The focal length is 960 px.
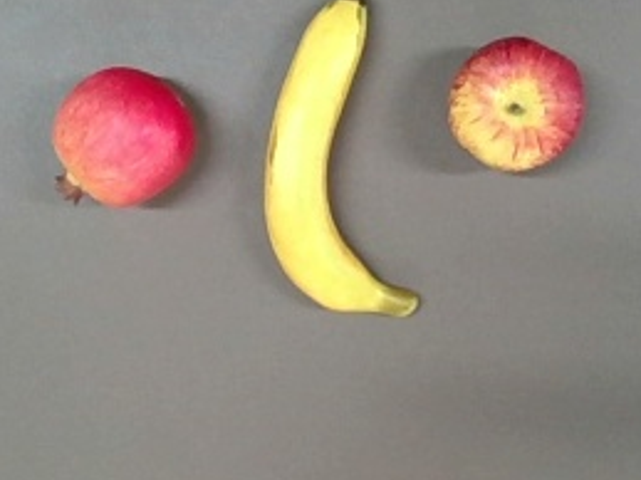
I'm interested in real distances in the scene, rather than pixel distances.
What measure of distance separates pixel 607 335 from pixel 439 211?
13.1 cm

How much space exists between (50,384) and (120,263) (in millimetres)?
94

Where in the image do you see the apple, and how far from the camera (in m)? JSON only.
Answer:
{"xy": [516, 107], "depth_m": 0.520}

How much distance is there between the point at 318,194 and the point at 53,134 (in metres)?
0.173

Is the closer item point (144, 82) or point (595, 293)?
point (144, 82)

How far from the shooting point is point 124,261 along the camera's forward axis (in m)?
0.609

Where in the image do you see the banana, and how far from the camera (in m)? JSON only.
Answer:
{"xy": [315, 159], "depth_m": 0.561}

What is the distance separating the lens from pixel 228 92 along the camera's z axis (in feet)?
1.946

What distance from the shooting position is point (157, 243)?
1.990 feet

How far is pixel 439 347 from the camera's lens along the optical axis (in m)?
0.602

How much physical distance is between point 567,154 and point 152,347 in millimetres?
286

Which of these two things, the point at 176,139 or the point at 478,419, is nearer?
the point at 176,139

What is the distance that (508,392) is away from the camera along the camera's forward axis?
0.603 metres

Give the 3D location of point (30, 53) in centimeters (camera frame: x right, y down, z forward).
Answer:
(-17.8, -11.4, 59.8)

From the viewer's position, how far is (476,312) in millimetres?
598

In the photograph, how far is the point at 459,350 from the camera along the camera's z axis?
0.602 m

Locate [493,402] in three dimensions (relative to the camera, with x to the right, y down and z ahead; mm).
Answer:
(110, 104, 604)

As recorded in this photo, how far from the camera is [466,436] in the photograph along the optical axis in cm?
60.8

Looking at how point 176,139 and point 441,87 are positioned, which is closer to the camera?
point 176,139
